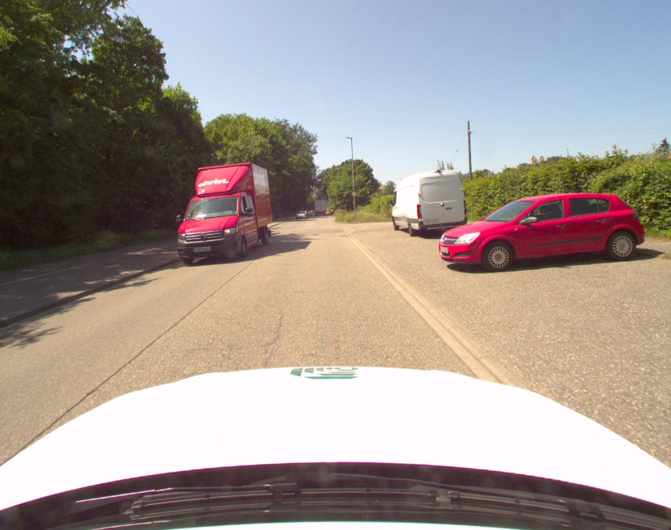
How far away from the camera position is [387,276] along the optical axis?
922cm

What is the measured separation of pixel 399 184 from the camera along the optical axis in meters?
20.7

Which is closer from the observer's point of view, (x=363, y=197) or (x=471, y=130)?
(x=471, y=130)

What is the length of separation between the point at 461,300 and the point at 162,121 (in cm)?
2583

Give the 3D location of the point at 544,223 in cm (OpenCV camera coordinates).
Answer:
(427, -87, 872)

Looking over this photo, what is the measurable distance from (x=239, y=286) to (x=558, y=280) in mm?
5719

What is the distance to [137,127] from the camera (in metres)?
25.0

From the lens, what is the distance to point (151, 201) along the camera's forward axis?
91.7 feet

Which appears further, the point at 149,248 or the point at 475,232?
the point at 149,248

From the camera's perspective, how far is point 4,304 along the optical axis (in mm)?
7621

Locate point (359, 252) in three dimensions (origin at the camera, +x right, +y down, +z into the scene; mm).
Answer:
(773, -458, 13919)

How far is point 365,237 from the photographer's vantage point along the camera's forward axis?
19.6m

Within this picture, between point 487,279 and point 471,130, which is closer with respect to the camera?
point 487,279

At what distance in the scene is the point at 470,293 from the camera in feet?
22.8

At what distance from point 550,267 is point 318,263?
5.50 m

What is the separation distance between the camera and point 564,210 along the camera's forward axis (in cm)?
884

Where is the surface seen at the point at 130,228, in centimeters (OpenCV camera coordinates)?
(-1272, -228, 2526)

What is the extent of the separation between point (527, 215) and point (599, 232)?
1534mm

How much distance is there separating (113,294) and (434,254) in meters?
8.02

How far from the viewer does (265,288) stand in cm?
806

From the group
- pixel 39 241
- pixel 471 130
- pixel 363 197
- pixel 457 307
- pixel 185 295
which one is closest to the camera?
pixel 457 307

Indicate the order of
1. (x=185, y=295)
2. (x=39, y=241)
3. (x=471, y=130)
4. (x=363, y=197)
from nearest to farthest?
(x=185, y=295), (x=39, y=241), (x=471, y=130), (x=363, y=197)

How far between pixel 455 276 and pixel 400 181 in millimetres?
12780
